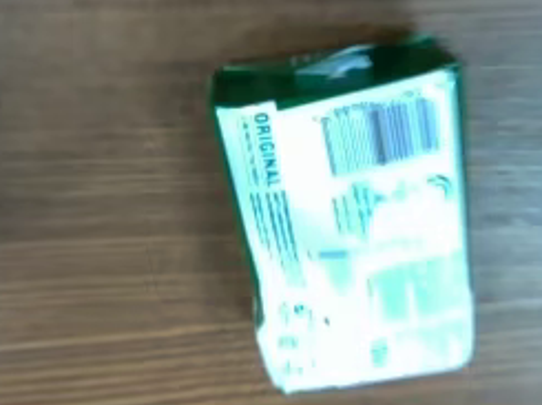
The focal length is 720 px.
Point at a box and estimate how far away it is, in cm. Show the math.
Location: (337, 120)
Opposite edges: (241, 233), (464, 199)
Span in the image = √((464 − 241)² + (233 − 199)²) = 226 px
Physical span ≈ 5.1 cm
Depth = focal length × physical span / span in the image = 720 × 5.1 / 226 = 16.2 cm
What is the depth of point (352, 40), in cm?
17.4
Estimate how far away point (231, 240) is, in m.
0.196
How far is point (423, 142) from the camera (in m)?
0.156
